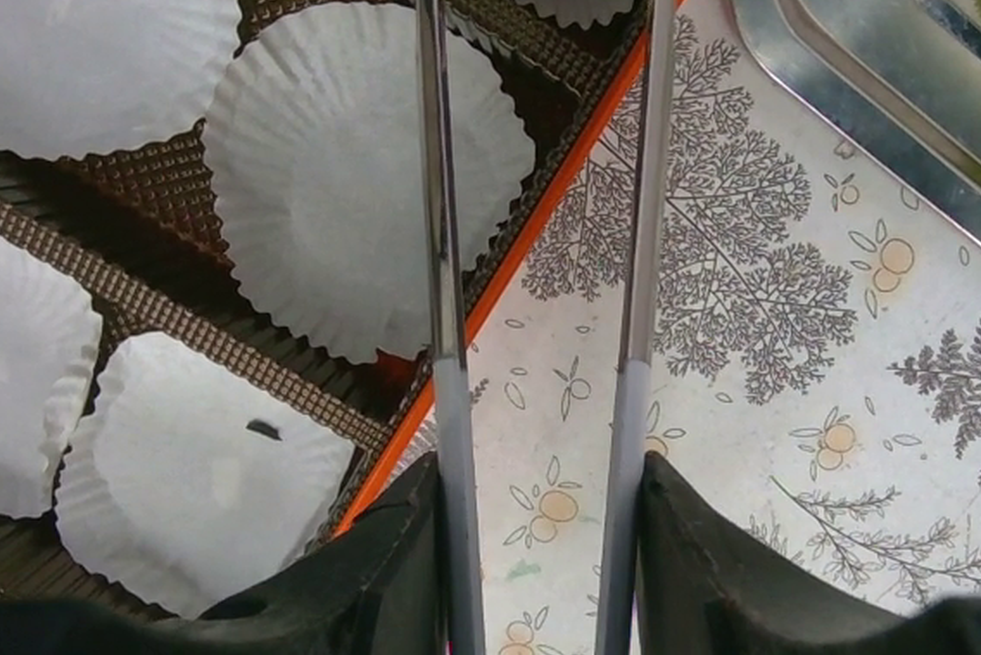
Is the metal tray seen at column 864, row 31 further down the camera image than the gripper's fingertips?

No.

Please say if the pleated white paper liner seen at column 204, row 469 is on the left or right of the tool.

Relative to my fingers, the pleated white paper liner seen at column 204, row 469 is on my left.

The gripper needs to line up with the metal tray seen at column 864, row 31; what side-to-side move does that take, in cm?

The TCP must translate sideways to align with the metal tray seen at column 864, row 31, by 9.0 centimetres right.

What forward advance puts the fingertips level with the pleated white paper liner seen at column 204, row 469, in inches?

In the pointing direction, the distance still to close between the jaws and the pleated white paper liner seen at column 204, row 469 is 2.0 inches.

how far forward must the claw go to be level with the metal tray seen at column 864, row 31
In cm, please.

The forward distance from the fingertips along the gripper's axis to the metal tray seen at column 864, row 31 is 12.7 centimetres.

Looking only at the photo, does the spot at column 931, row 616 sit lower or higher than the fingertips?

The spot at column 931, row 616 is lower in the photo.

